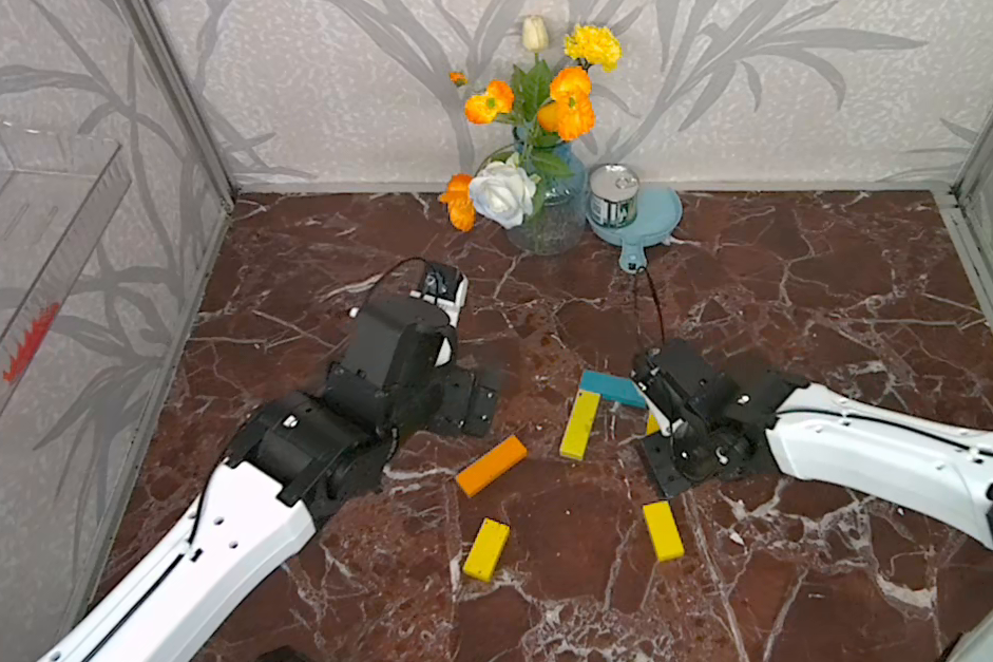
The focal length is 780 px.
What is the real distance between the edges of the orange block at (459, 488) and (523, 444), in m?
0.09
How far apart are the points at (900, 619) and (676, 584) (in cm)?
23.8
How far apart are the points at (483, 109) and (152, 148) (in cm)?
53.7
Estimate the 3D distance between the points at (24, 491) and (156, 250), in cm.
37.1
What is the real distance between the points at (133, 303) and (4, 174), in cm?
27.5
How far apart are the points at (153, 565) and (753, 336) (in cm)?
79.2
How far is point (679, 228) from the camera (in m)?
1.18
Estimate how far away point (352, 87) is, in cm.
112.6
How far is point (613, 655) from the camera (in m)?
0.80
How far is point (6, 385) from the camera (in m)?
0.64
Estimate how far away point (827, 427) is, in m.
0.58
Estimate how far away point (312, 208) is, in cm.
121.9
